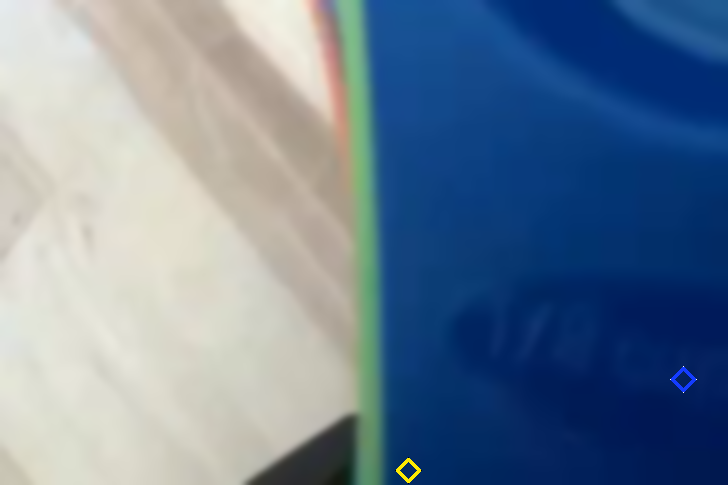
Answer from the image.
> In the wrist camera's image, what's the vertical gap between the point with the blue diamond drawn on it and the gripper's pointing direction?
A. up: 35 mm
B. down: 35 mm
A. up: 35 mm
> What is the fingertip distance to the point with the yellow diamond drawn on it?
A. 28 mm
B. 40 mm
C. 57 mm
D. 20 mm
C. 57 mm
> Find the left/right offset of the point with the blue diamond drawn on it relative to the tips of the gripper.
Right: 5 mm.
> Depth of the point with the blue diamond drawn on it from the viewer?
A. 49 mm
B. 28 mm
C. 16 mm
A. 49 mm
